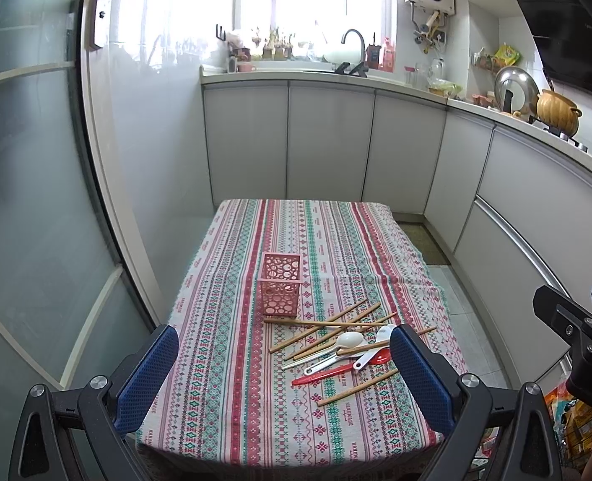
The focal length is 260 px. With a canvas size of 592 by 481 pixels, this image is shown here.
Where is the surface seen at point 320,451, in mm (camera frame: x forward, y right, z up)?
(279, 40, -302)

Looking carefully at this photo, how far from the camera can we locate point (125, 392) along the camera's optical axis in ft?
0.193

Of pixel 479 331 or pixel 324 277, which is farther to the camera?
pixel 479 331

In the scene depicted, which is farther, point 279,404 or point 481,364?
point 481,364

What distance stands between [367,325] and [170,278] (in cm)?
71.8

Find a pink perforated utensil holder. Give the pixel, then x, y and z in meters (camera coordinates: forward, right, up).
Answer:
[280,284], at (0.441, -0.027, -0.075)

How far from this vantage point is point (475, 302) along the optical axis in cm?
90.0

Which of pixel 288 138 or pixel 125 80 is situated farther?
pixel 288 138

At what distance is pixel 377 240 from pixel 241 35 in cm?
157.8

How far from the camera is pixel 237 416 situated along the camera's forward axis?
1.045 ft

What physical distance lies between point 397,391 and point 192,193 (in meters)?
1.044

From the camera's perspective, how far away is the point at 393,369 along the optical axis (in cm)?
39.6

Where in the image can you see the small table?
[252, 423]

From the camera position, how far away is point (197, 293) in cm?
52.2

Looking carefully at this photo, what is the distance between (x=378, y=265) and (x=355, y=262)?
62 mm

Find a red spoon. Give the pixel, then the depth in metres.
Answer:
(338, 374), 0.394 metres

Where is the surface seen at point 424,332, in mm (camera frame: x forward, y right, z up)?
(464, 271, -188)

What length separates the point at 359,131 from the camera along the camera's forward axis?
1.151 metres

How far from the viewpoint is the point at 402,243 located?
0.725 m

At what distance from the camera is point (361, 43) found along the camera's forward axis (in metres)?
1.190
